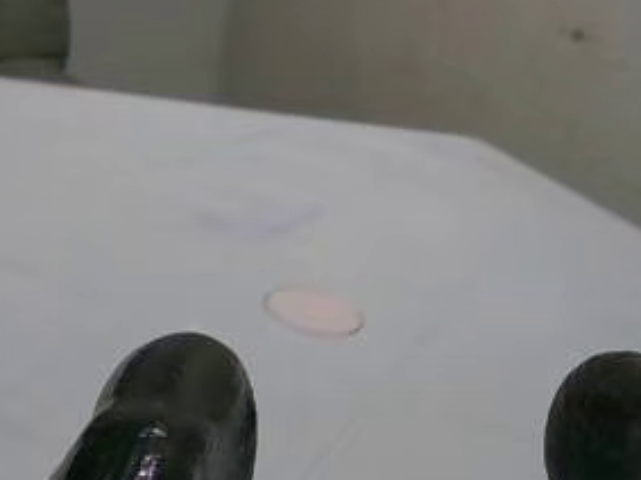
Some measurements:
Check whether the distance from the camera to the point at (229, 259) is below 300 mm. Nope
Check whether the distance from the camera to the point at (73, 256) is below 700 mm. Yep
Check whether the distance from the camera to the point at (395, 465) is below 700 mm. Yep
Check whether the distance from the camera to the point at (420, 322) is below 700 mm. Yep
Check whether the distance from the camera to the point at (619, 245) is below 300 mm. Nope
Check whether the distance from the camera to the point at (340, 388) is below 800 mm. Yep
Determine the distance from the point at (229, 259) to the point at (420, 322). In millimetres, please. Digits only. 108
